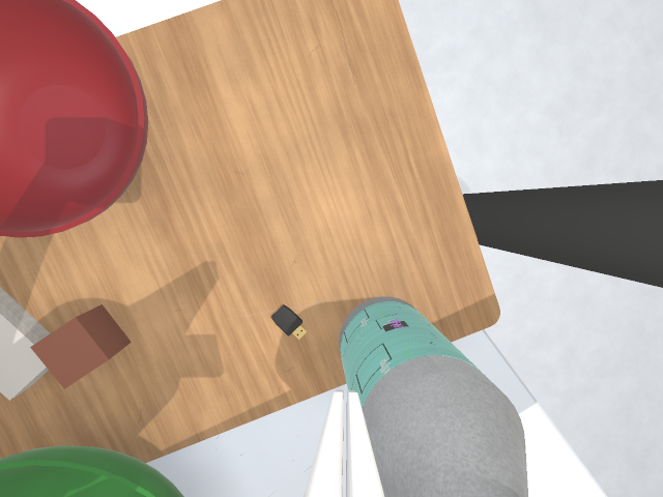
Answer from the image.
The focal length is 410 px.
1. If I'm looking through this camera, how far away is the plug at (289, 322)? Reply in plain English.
28.1cm from the camera.
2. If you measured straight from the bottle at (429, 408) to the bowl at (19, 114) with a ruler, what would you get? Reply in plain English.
It's about 28.9cm.
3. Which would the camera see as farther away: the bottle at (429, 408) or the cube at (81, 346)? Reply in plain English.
The cube is farther.
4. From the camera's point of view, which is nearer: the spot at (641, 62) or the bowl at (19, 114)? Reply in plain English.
The bowl at (19, 114), I think.
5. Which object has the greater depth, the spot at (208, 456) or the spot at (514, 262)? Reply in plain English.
The spot at (514, 262) is farther.
